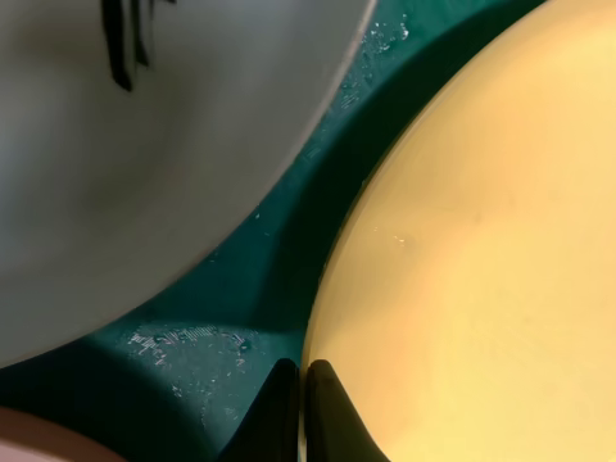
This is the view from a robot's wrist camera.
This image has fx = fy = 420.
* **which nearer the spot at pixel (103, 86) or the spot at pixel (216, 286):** the spot at pixel (103, 86)
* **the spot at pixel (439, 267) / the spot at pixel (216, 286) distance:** 5.7 centimeters
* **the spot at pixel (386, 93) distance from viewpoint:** 9.3 centimeters
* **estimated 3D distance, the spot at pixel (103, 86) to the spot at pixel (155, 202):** 2.3 centimeters
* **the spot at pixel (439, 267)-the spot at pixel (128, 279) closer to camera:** the spot at pixel (128, 279)
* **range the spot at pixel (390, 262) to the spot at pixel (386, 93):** 4.0 centimeters
